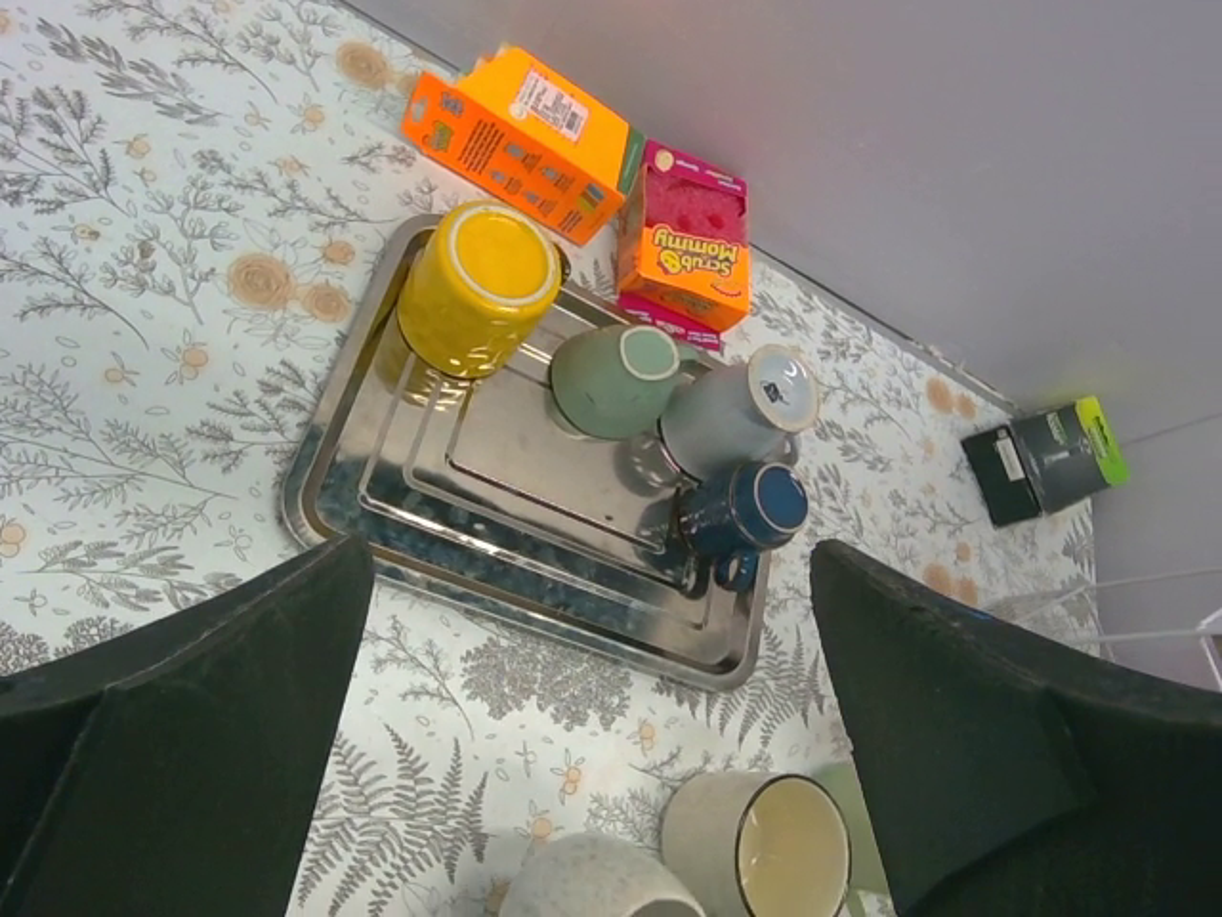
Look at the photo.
The arm sets a ruler down so it separates the blue mug @ (x=749, y=507) from the yellow mug @ (x=485, y=277). Which side of the ruler is the yellow mug @ (x=485, y=277) on in the image, right or left?
left

Using column numbers that increase to the right, is the column of the blue mug @ (x=749, y=507) the bigger number compared with the yellow mug @ (x=485, y=277)?
yes

